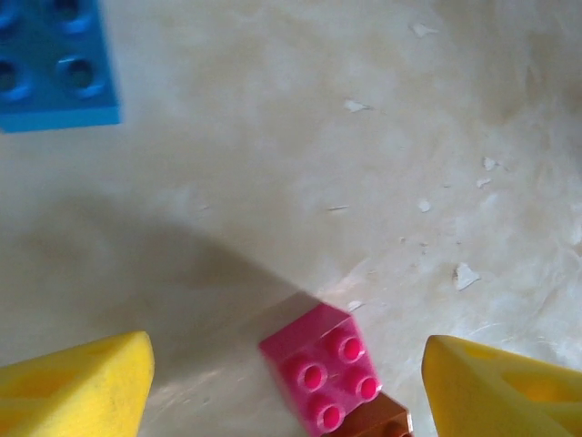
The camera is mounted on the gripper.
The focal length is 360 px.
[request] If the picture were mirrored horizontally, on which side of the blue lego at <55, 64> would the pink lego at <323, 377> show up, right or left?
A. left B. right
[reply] A. left
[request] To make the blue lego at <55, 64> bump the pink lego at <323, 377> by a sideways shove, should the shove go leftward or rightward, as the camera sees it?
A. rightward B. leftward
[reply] A. rightward
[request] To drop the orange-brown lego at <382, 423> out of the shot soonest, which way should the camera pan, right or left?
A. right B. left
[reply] B. left
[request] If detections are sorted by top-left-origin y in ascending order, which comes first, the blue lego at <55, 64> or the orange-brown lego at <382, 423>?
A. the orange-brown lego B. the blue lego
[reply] B. the blue lego
